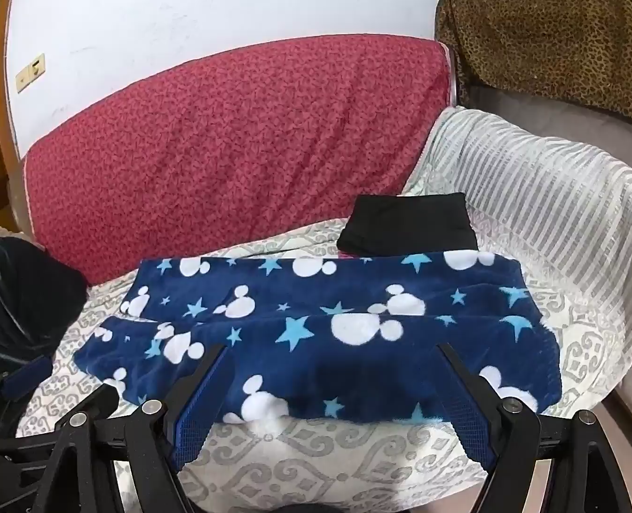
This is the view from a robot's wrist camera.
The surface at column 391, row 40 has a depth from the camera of 60.2 centimeters.
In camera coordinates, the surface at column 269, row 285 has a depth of 55.1 centimeters.
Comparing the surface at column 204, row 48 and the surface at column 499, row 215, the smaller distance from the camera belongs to the surface at column 499, row 215.
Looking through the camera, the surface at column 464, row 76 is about 69.2 centimeters away.
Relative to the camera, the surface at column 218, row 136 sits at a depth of 59.4 centimeters.
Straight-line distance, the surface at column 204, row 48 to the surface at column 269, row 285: 69.5 centimeters.
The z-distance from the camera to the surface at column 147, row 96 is 53.4 centimeters.
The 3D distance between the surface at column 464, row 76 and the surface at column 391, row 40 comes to 27.5 centimeters.
